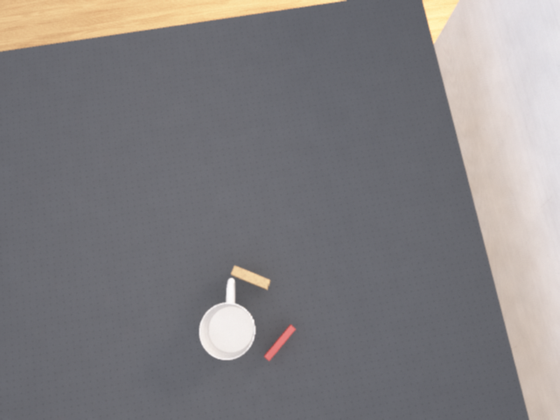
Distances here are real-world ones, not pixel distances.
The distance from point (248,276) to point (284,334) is 110 millimeters.
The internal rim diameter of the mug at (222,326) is 81 millimeters.
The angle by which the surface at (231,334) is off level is 0°.
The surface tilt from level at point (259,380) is 0°.
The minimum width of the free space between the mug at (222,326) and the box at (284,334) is 28 millimeters.
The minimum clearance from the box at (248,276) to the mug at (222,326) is 5 millimeters.
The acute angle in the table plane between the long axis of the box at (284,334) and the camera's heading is 41°.
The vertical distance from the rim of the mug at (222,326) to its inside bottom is 61 millimeters.
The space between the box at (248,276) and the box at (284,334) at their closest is 67 millimeters.
